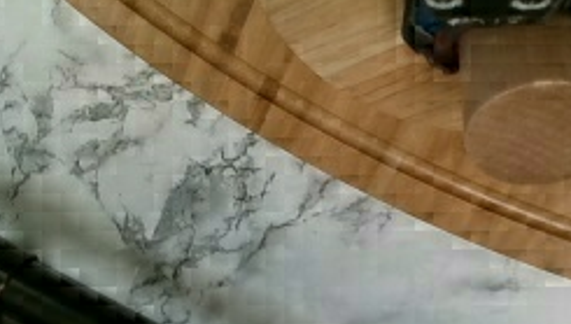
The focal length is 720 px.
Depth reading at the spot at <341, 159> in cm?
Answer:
29.9 cm.
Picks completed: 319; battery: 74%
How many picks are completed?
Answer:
319 picks
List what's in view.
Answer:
Wooden board, marbled surface, wooden disc, dark objects at the edges
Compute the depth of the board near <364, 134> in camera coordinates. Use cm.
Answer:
29.3 cm.
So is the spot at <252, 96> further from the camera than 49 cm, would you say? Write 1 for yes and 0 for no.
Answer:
0
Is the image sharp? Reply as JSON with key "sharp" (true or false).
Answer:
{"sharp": false}
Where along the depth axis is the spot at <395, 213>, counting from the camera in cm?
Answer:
32.0 cm.
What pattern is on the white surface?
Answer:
Grey marble veining
